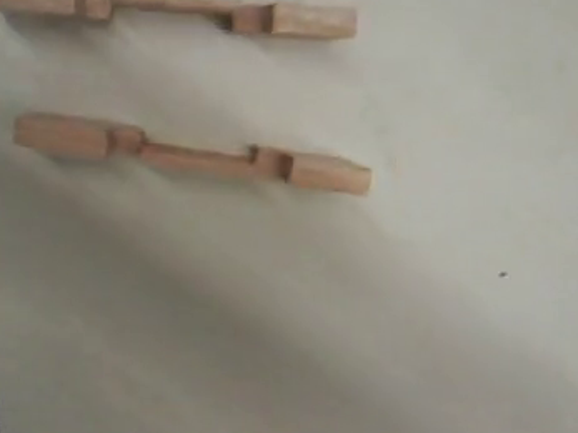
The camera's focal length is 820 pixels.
Depth of pixel (242, 75) from the viewer? A rough figure will do.
=> 20 cm
How distant is pixel (184, 207) from pixel (52, 32)? A rough figure will do.
=> 5 cm
At what distance from the camera does pixel (52, 32) appear? A rough figure will do.
=> 19 cm
What depth does the camera see pixel (490, 109) at? A rough figure will do.
=> 21 cm
Could you figure out which of pixel (19, 119) and pixel (495, 287) is farther away?
=> Pixel (495, 287)
What's the distance between pixel (490, 109) and pixel (495, 287)? A rough figure will do.
=> 5 cm
what is distance of pixel (209, 57) to the camera
A rough figure will do.
=> 19 cm
